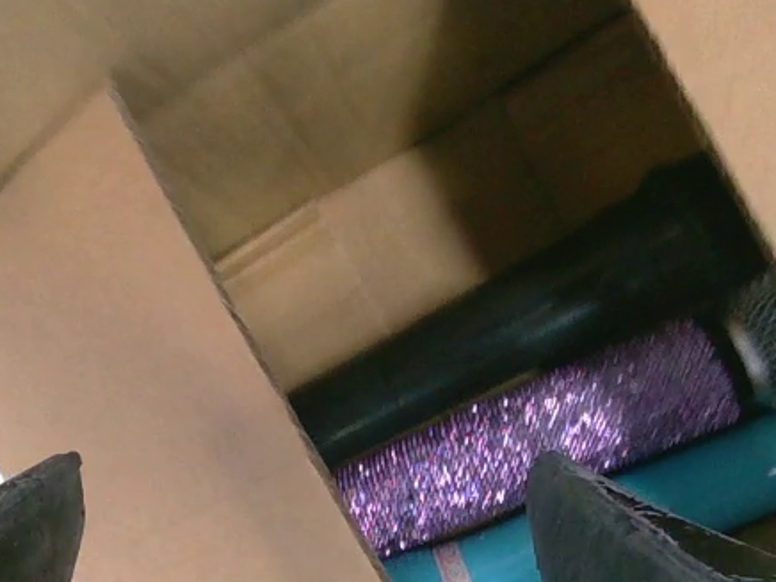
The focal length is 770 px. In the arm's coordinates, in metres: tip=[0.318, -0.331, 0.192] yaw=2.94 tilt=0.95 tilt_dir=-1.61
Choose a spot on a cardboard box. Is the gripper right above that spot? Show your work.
Cardboard box: at (82, 127)
Going straight down, the gripper lands at: (387, 452)
Error right in the picture ≈ -0.059 m
Error up in the picture ≈ 0.082 m
Picture right, in the arm's axes = (cos(yaw), sin(yaw)) = (cos(2.94), sin(2.94)) = (-0.980, 0.200)
Picture up, in the arm's axes = (-sin(yaw), cos(yaw)) = (-0.200, -0.980)
Move = error right × picture right + error up × picture up = -0.059 × (-0.980, 0.200) + 0.082 × (-0.200, -0.980) = (0.041, -0.092) m
Target = tip + move = (0.318, -0.331) + (0.041, -0.092) = (0.359, -0.423) m
Length of the move = √(0.041² + (-0.092)²) = 0.101 m
Lined up (within 0.02 m)? 0.101 ≥ 0.02, so no
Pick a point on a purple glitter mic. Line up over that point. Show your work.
Purple glitter mic: at (629, 403)
Going straight down, the gripper lands at: (387, 452)
Error right in the picture ≈ 0.084 m
Error up in the picture ≈ 0.017 m
Picture right, in the arm's axes = (cos(yaw), sin(yaw)) = (cos(2.94), sin(2.94)) = (-0.980, 0.200)
Picture up, in the arm's axes = (-sin(yaw), cos(yaw)) = (-0.200, -0.980)
Move = error right × picture right + error up × picture up = 0.084 × (-0.980, 0.200) + 0.017 × (-0.200, -0.980) = (-0.086, 0.000) m
Target = tip + move = (0.318, -0.331) + (-0.086, 0.000) = (0.232, -0.331) m
Length of the move = √((-0.086)² + 0.000²) = 0.086 m
Lined up already (within 0.02 m)? 0.086 ≥ 0.02, so no
